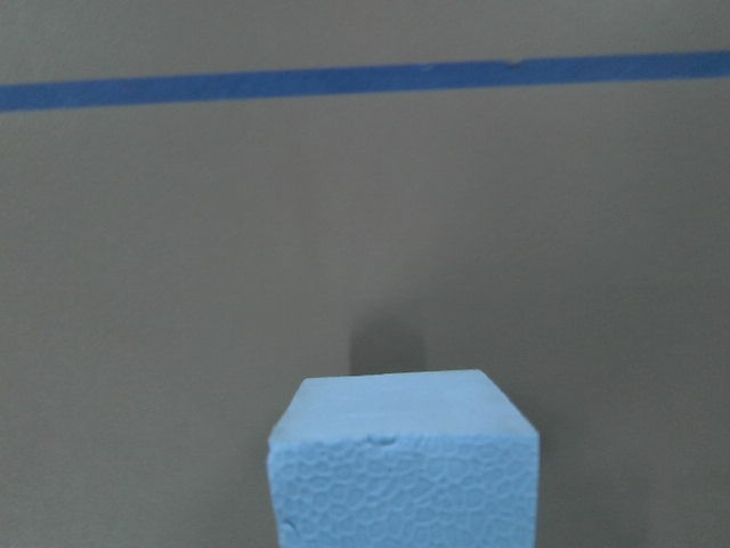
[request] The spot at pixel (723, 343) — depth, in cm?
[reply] 20.4cm.
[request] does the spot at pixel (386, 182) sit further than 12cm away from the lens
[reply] Yes
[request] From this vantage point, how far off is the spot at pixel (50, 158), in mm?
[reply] The spot at pixel (50, 158) sits about 201mm away.
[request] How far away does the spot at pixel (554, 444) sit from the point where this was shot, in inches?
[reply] Its depth is about 8.0in.
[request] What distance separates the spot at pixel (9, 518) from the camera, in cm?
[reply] I'd say 20.2cm.
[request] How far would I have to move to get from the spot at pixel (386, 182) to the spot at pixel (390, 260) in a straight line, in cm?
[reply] The distance is about 3.0cm.
